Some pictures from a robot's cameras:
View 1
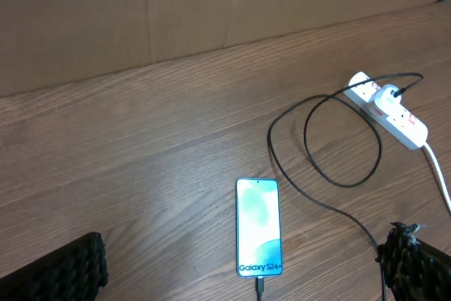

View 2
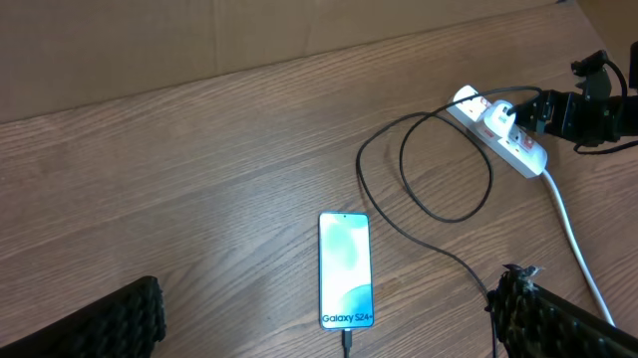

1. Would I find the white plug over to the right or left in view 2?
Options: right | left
right
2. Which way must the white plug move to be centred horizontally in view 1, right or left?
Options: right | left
left
